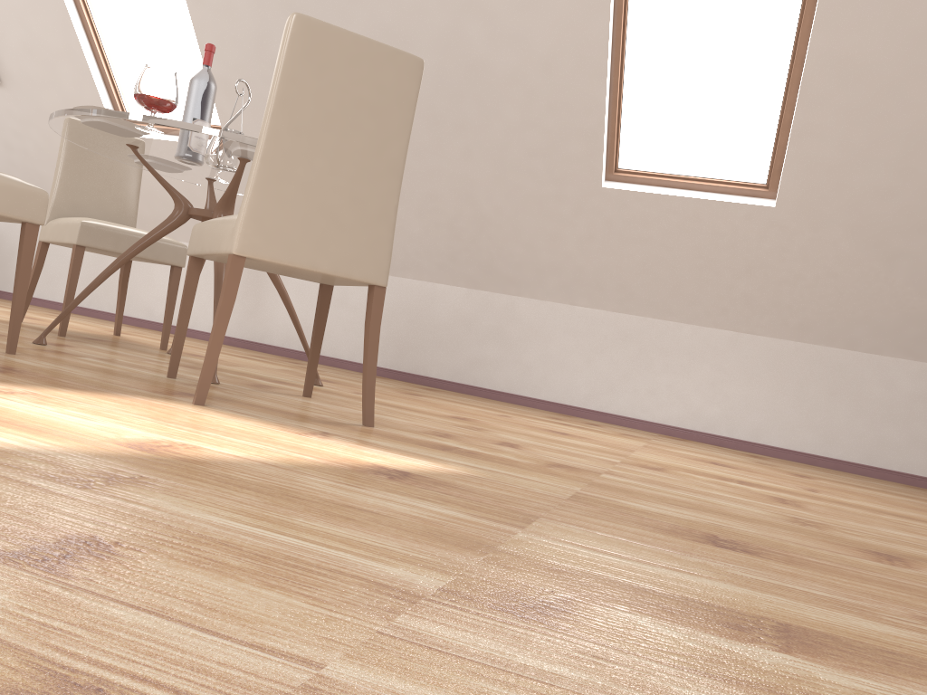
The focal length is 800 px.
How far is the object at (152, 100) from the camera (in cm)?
254.3
